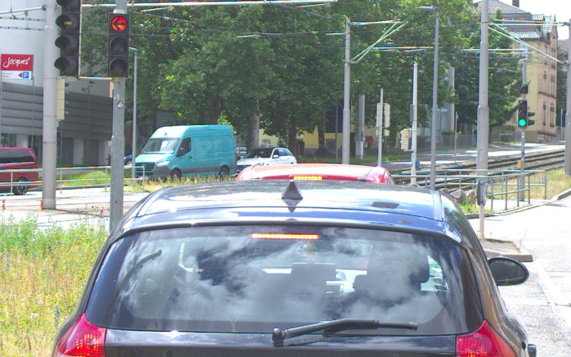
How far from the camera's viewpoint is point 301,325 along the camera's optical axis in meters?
4.74

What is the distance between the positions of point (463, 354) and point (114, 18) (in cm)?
6998

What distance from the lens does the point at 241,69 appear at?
71429 mm

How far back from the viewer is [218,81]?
2779 inches

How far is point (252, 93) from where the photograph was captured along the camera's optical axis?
73469mm

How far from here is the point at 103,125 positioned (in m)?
79.4

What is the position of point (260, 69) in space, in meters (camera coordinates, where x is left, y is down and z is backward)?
(1.19, -5.14, -72.94)

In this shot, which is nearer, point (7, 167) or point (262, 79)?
point (7, 167)

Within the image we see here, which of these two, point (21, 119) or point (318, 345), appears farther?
point (21, 119)

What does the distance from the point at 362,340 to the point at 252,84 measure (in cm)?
6804

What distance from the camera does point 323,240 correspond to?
4.45 meters

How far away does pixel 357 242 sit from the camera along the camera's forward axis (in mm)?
4680

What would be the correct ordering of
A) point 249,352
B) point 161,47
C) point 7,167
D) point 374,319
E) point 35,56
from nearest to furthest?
point 249,352 → point 374,319 → point 7,167 → point 35,56 → point 161,47

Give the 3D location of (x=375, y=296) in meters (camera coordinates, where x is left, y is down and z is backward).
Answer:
(-0.30, 0.38, -5.01)

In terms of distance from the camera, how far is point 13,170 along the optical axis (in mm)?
49180

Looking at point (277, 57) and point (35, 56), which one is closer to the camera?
point (35, 56)

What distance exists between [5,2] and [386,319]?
65.6m

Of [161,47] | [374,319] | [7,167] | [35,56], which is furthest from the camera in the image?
[161,47]

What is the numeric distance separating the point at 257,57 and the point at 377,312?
66996 millimetres

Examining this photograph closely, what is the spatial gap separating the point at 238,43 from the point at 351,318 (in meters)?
66.1

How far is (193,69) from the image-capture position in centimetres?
7097

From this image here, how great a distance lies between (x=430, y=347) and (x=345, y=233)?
1.64 ft

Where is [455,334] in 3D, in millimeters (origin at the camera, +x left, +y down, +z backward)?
(-491, 448, -4412)
